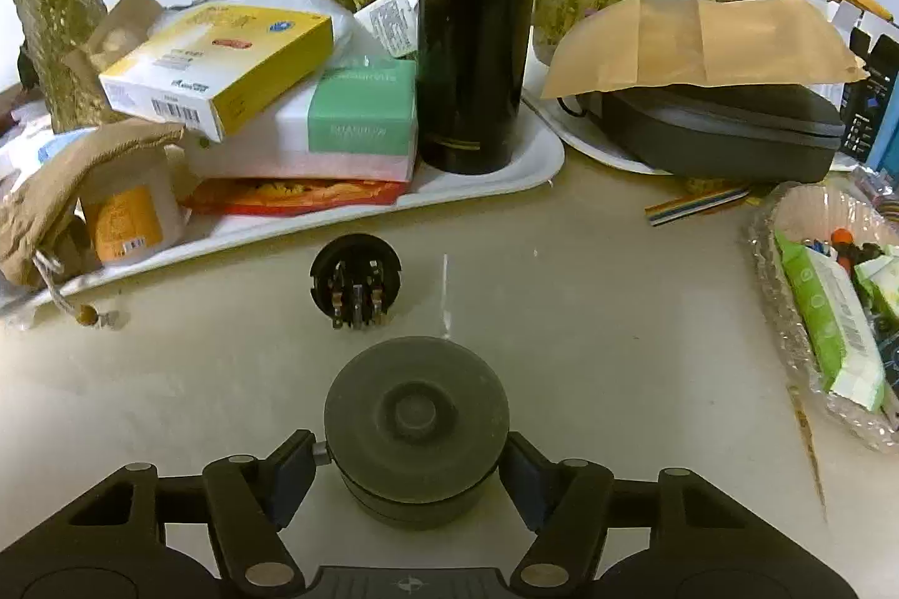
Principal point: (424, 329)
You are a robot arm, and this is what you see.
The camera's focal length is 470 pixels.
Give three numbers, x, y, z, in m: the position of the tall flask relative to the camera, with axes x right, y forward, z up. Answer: (0.033, 0.211, 0.156)
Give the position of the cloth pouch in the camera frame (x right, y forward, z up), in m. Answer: (-0.169, 0.172, 0.067)
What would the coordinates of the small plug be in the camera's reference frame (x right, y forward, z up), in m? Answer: (-0.023, 0.202, 0.018)
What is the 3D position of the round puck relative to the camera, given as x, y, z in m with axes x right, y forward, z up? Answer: (0.002, 0.141, -0.030)
